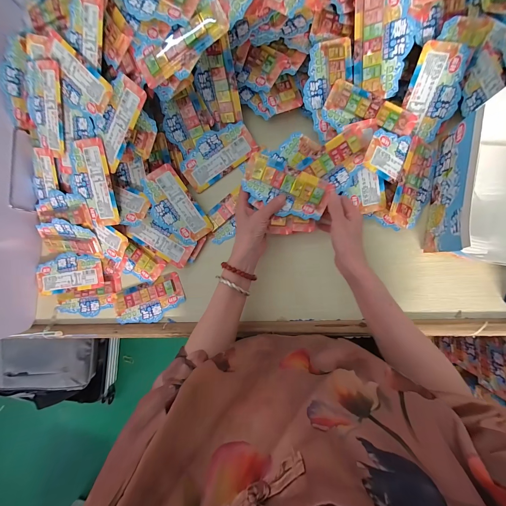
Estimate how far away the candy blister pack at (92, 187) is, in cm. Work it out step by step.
Edge pixels: (82, 139), (102, 225)
Actual size ≈ 15.7 cm
Size in pixels = sqrt((102 - 82)^2 + (225 - 139)^2) = 88 px
Focal length ≈ 250 px
Distance = focal length * actual size / size in pixels = 250 * 15.7 / 88 = 44.6 cm
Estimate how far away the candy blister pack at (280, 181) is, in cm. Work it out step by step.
Edge pixels: (244, 173), (325, 208)
Actual size ≈ 14.6 cm
Size in pixels = sqrt((325 - 244)^2 + (208 - 173)^2) = 88 px
Distance = focal length * actual size / size in pixels = 250 * 14.6 / 88 = 41.5 cm
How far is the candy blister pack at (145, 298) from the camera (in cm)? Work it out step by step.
Edge pixels: (116, 314), (183, 290)
Actual size ≈ 14.3 cm
Size in pixels = sqrt((183 - 116)^2 + (314 - 290)^2) = 71 px
Distance = focal length * actual size / size in pixels = 250 * 14.3 / 71 = 50.4 cm
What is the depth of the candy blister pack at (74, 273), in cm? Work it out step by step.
Edge pixels: (36, 277), (102, 268)
Actual size ≈ 13.6 cm
Size in pixels = sqrt((102 - 36)^2 + (277 - 268)^2) = 67 px
Distance = focal length * actual size / size in pixels = 250 * 13.6 / 67 = 50.7 cm
